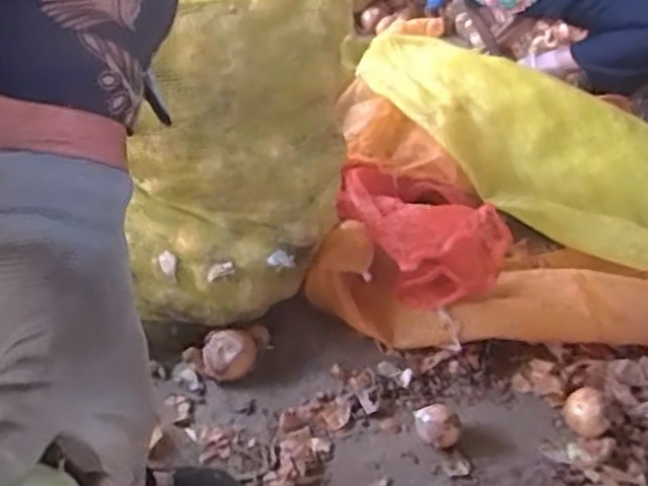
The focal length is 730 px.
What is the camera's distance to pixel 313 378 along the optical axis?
109.4cm

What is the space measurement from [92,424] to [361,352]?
86.2 centimetres

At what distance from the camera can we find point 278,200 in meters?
0.999

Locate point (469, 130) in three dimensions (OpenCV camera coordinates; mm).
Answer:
(278, -214, 1371)

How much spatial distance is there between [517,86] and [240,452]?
867mm

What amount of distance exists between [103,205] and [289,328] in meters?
0.858

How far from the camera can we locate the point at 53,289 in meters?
0.269

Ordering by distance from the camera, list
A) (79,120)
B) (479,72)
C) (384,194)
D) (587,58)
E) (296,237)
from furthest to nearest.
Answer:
(587,58) > (479,72) > (384,194) > (296,237) > (79,120)

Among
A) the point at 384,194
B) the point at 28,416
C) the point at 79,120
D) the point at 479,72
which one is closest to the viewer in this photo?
the point at 28,416

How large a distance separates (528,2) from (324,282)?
2.869ft

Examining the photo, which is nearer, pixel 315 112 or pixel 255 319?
pixel 315 112

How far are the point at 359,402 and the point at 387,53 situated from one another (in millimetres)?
776

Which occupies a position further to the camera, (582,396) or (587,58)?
(587,58)

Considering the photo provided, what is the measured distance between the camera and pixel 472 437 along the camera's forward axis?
3.353 feet

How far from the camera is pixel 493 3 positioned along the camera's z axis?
1.637 m

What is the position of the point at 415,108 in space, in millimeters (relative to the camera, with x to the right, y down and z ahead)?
(179, -261, 1405)

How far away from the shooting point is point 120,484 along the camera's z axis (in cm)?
28.5

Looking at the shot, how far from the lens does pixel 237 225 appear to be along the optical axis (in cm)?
102.6

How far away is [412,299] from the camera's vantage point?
3.723 feet

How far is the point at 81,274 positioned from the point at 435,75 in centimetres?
126.6

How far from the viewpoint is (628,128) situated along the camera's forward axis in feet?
4.427

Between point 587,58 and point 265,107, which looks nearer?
point 265,107

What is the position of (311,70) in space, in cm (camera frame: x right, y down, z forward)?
(-1.6, -22.6, 95.1)
